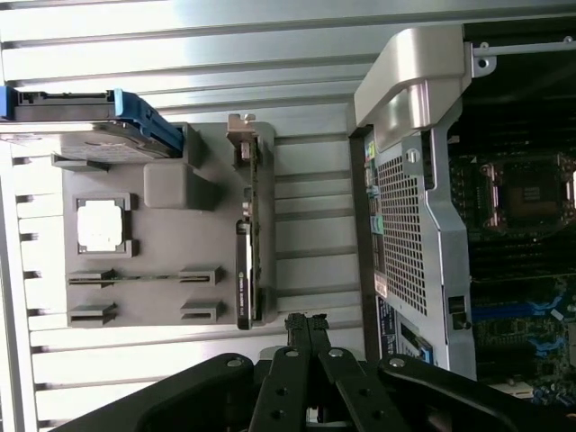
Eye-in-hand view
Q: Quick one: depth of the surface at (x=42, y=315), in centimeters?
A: Relative to the camera, the surface at (x=42, y=315) sits at a depth of 37.4 centimeters.
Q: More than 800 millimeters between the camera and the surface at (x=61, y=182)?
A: no
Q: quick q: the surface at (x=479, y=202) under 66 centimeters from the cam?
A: yes
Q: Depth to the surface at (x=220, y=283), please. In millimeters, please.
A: From the viewpoint of this photo, the surface at (x=220, y=283) is 367 millimeters away.
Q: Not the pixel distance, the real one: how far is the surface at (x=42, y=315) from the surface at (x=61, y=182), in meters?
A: Measured in 3D, the distance from the surface at (x=42, y=315) to the surface at (x=61, y=182) is 0.144 meters.
